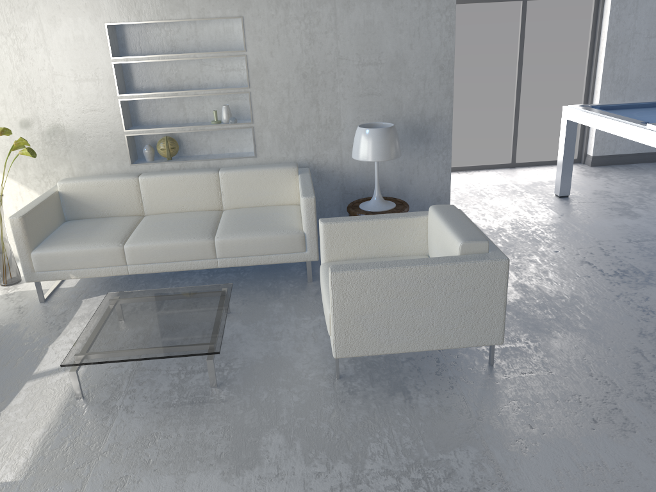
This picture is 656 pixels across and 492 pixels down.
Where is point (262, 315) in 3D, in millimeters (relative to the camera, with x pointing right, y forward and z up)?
(-390, 3375, -413)

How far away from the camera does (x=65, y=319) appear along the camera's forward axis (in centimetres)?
345

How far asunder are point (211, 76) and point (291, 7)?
80 cm

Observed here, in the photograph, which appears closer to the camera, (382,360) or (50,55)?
(382,360)

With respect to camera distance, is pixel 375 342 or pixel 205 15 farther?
pixel 205 15

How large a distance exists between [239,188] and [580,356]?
248 centimetres

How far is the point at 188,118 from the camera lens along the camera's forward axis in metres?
4.34

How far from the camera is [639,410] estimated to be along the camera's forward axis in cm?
241

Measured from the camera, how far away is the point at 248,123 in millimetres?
4176

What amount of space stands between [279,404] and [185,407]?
0.43 m

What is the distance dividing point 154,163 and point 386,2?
203cm

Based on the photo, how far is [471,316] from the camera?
8.47 ft

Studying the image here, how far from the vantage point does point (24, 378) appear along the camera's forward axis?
2866 mm

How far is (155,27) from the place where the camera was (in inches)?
161

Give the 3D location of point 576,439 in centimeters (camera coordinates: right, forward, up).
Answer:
(99, 227, -77)

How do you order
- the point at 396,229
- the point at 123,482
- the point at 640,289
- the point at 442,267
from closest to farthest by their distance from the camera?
the point at 123,482 → the point at 442,267 → the point at 396,229 → the point at 640,289

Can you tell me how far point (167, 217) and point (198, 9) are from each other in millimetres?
1439

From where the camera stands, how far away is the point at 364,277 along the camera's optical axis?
2.47 metres

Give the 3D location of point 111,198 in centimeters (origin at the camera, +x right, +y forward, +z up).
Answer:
(-154, 406, 34)

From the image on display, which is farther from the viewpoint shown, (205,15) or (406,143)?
(406,143)

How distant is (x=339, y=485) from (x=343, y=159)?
2.72 metres

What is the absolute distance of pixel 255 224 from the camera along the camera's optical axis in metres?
3.76

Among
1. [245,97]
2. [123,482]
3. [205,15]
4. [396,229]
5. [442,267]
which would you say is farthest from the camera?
[245,97]
